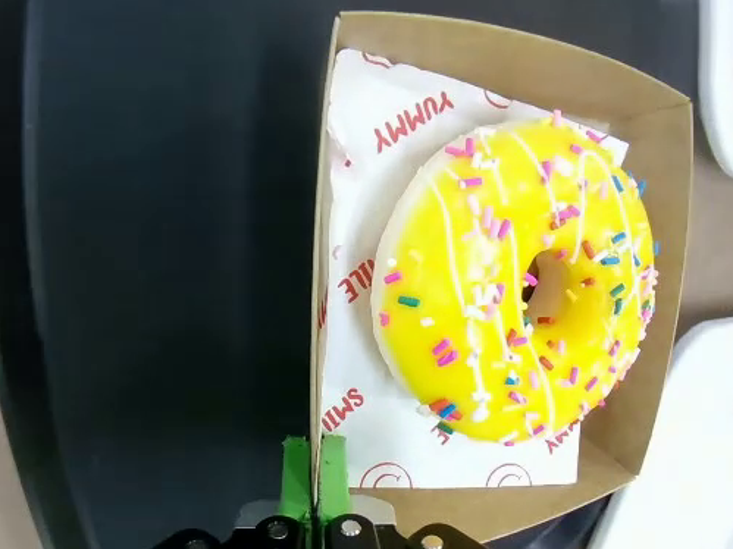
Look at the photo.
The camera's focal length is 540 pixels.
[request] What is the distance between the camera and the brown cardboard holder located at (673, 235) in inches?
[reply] Roughly 6.5 inches.
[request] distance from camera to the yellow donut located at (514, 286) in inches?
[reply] Close to 5.3 inches.
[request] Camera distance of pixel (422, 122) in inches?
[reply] It's roughly 5.6 inches from the lens.
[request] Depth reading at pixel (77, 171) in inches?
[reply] Its depth is about 5.4 inches.
